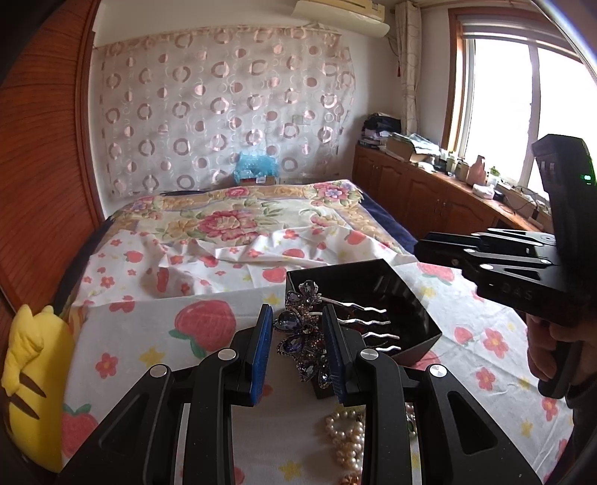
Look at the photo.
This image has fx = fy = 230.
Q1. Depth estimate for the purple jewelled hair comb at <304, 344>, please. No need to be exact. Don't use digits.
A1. Eleven centimetres.

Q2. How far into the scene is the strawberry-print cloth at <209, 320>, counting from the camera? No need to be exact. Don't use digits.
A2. Twenty-five centimetres.

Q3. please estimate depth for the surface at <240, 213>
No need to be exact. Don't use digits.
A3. One hundred nine centimetres.

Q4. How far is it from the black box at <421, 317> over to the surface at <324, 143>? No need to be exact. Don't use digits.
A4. Two hundred two centimetres.

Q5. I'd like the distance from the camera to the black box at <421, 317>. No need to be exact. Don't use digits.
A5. Twenty-one centimetres.

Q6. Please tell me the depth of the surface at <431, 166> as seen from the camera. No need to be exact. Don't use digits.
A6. One hundred forty-one centimetres.

